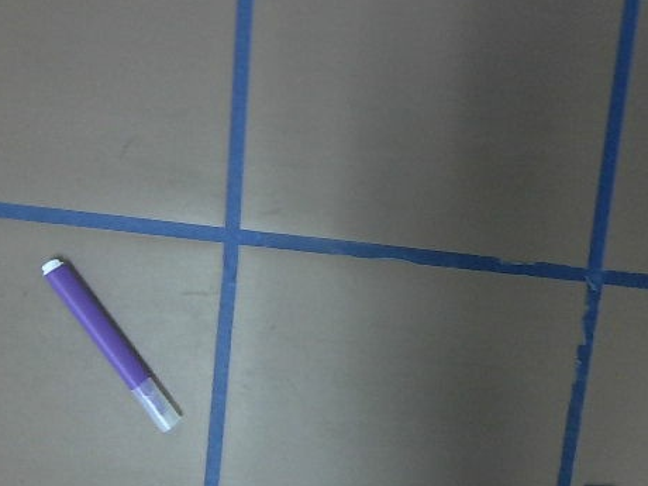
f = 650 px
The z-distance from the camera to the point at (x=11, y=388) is 43.9 centimetres.
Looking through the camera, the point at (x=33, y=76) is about 42.0 centimetres away.
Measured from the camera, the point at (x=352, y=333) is 43.5 centimetres away.
